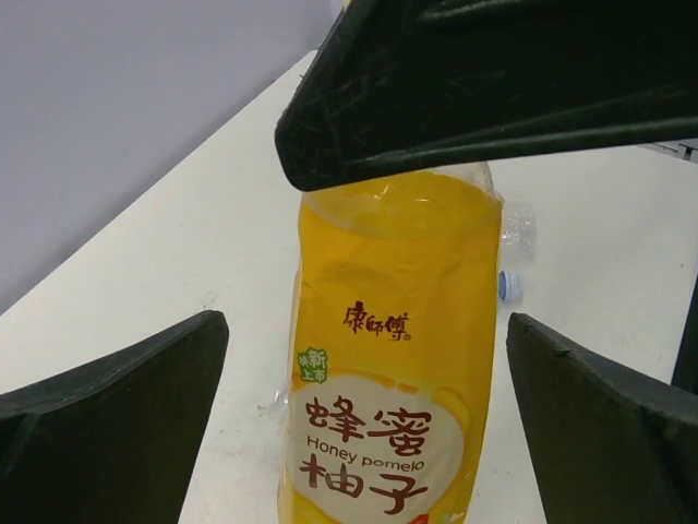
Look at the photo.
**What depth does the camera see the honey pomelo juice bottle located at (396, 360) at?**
10.4cm

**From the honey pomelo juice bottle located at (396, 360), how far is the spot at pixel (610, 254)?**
54.9cm

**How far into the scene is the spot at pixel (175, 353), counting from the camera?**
11.5cm

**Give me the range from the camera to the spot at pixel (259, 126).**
76.3cm

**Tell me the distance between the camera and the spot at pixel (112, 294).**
59.3cm

